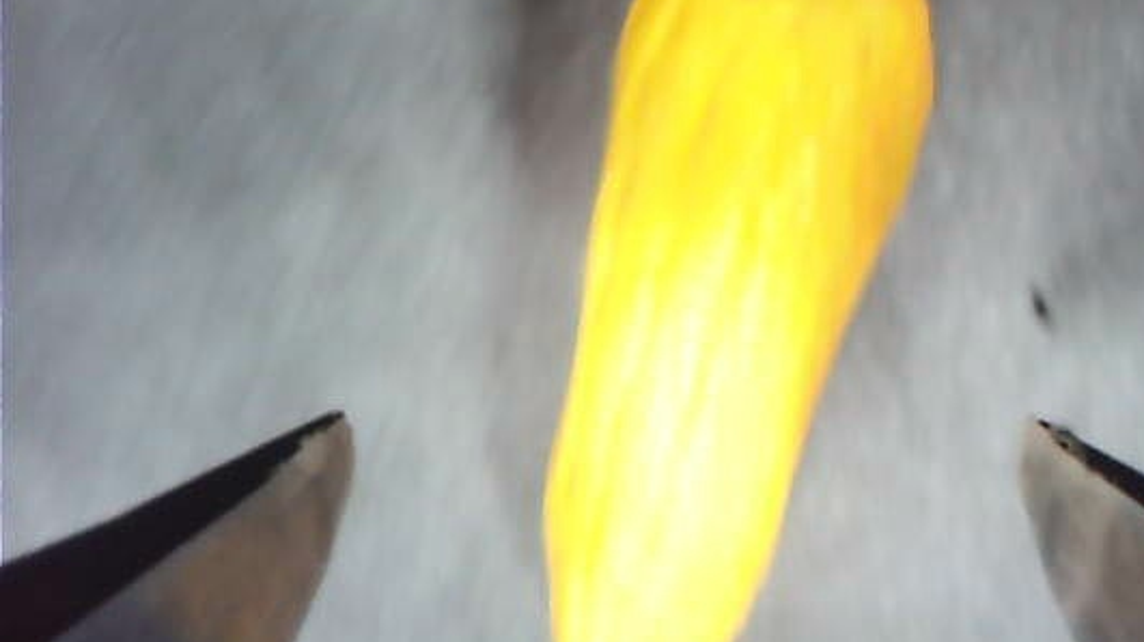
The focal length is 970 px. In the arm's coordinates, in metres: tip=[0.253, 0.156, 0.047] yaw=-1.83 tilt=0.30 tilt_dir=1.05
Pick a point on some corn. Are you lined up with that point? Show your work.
Corn: at (733, 300)
Going straight down, the gripper lands at: (705, 440)
Offset right in the picture: about 0.004 m
Offset up in the picture: about 0.022 m
Picture right, in the arm's axes = (cos(yaw), sin(yaw)) = (cos(-1.83), sin(-1.83)) = (-0.256, -0.967)
Picture up, in the arm's axes = (-sin(yaw), cos(yaw)) = (0.967, -0.256)
Move = offset right * picture right + offset up * picture up = 0.004 * (-0.256, -0.967) + 0.022 * (0.967, -0.256) = (0.020, -0.009) m
Target = tip + move = (0.253, 0.156) + (0.020, -0.009) = (0.273, 0.147) m
Distance to move = sqrt(0.020^2 + (-0.009)^2) = 0.022 m
Lined up (within 0.02 m)? 0.022 >= 0.02, so no
